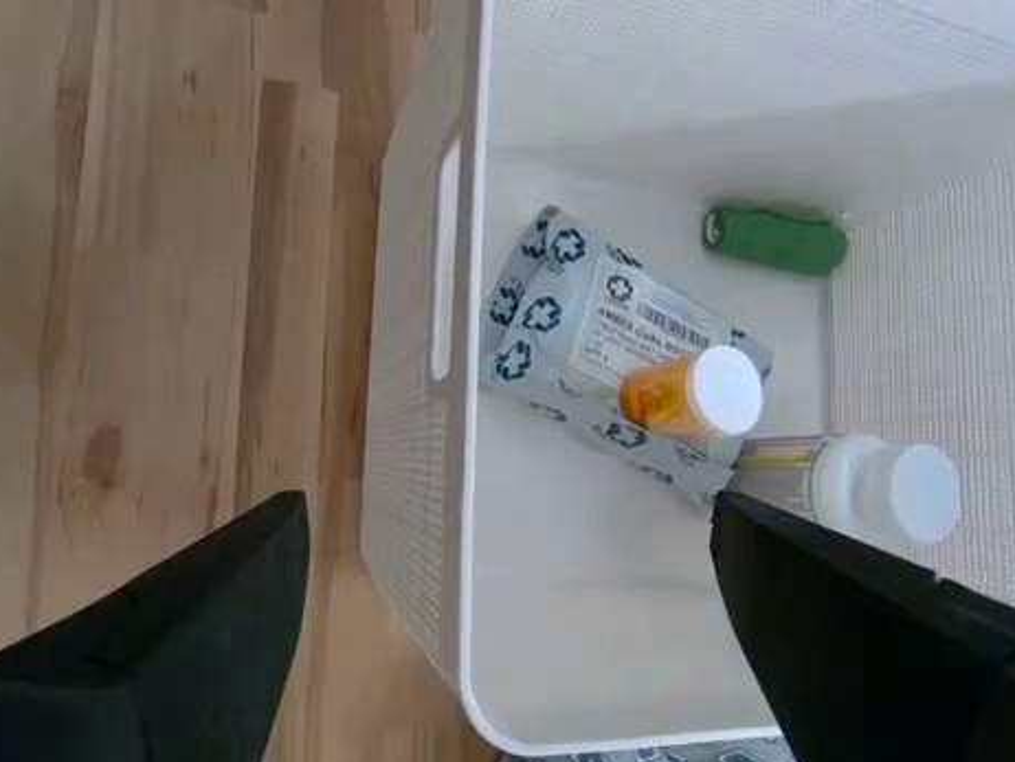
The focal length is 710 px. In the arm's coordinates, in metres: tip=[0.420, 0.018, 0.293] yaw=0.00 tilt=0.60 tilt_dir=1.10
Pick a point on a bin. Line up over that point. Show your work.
Bin: at (422, 440)
Going straight down, the gripper lands at: (313, 516)
Error right in the picture ≈ 0.021 m
Error up in the picture ≈ 0.026 m
Picture right, in the arm's axes = (cos(yaw), sin(yaw)) = (cos(0.00), sin(0.00)) = (1.000, 0.000)
Picture up, in the arm's axes = (-sin(yaw), cos(yaw)) = (0.000, 1.000)
Move = error right · picture right + error up · picture up = 0.021 · (1.000, 0.000) + 0.026 · (0.000, 1.000) = (0.021, 0.026) m
Target = tip + move = (0.420, 0.018) + (0.021, 0.026) = (0.441, 0.044) m
Distance to move = √(0.021² + 0.026²) = 0.033 m
Lined up before moving (within 0.02 m)? 0.033 ≥ 0.02, so no
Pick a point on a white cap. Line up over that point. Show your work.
White cap: at (730, 391)
Going straight down, the gripper lands at: (313, 516)
Error right in the picture ≈ 0.190 m
Error up in the picture ≈ 0.061 m
Picture right, in the arm's axes = (cos(yaw), sin(yaw)) = (cos(0.00), sin(0.00)) = (1.000, 0.000)
Picture up, in the arm's axes = (-sin(yaw), cos(yaw)) = (0.000, 1.000)
Move = error right · picture right + error up · picture up = 0.190 · (1.000, 0.000) + 0.061 · (0.000, 1.000) = (0.190, 0.061) m
Target = tip + move = (0.420, 0.018) + (0.190, 0.061) = (0.610, 0.079) m
Distance to move = √(0.190² + 0.061²) = 0.200 m
Lined up before moving (within 0.02 m)? 0.200 ≥ 0.02, so no
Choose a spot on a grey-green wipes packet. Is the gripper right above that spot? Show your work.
Grey-green wipes packet: at (585, 330)
Going straight down, the gripper lands at: (313, 516)
Error right in the picture ≈ 0.144 m
Error up in the picture ≈ 0.105 m
Picture right, in the arm's axes = (cos(yaw), sin(yaw)) = (cos(0.00), sin(0.00)) = (1.000, 0.000)
Picture up, in the arm's axes = (-sin(yaw), cos(yaw)) = (0.000, 1.000)
Move = error right · picture right + error up · picture up = 0.144 · (1.000, 0.000) + 0.105 · (0.000, 1.000) = (0.144, 0.105) m
Target = tip + move = (0.420, 0.018) + (0.144, 0.105) = (0.564, 0.123) m
Distance to move = √(0.144² + 0.105²) = 0.178 m
Lined up (within 0.02 m)? 0.178 ≥ 0.02, so no
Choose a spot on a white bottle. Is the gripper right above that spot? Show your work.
White bottle: at (882, 488)
Going straight down, the gripper lands at: (313, 516)
Error right in the picture ≈ 0.274 m
Error up in the picture ≈ 0.014 m
Picture right, in the arm's axes = (cos(yaw), sin(yaw)) = (cos(0.00), sin(0.00)) = (1.000, 0.000)
Picture up, in the arm's axes = (-sin(yaw), cos(yaw)) = (0.000, 1.000)
Move = error right · picture right + error up · picture up = 0.274 · (1.000, 0.000) + 0.014 · (0.000, 1.000) = (0.274, 0.014) m
Target = tip + move = (0.420, 0.018) + (0.274, 0.014) = (0.694, 0.032) m
Distance to move = √(0.274² + 0.014²) = 0.274 m
Lined up (within 0.02 m)? 0.274 ≥ 0.02, so no
